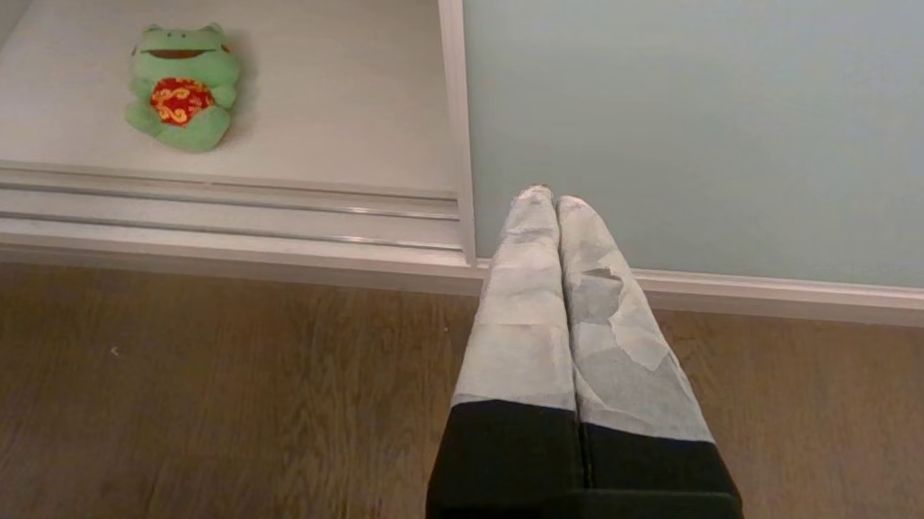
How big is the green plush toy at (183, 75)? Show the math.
Actual span ≈ 15.5 cm
Endpoints: (175, 147), (189, 29)
Span in the image = sqrt((189 - 175)^2 + (147 - 29)^2) = 119 px
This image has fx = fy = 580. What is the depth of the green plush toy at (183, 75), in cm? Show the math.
Depth = focal length * actual span / span in the image = 580 * 15.5 / 119 = 75.5 cm
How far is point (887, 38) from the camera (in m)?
0.36
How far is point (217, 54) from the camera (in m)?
0.73
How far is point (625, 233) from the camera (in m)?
0.60
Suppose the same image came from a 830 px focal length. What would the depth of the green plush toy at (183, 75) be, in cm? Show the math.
Depth = focal length * actual span / span in the image = 830 * 15.5 / 119 = 108.1 cm
